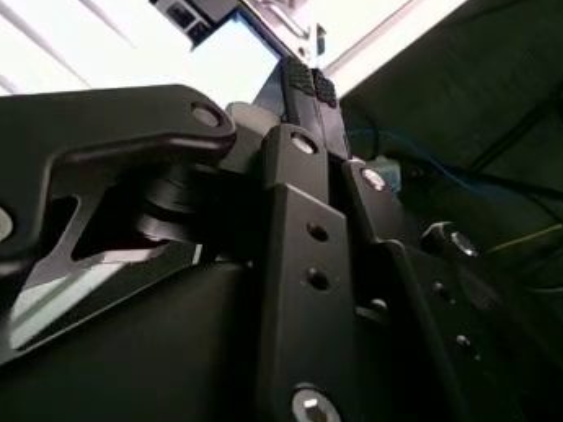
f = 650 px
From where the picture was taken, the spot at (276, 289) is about 0.081 meters away.
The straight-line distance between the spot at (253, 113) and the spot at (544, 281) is 1.591 meters.
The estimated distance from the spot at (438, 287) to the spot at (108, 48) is 0.313 meters.
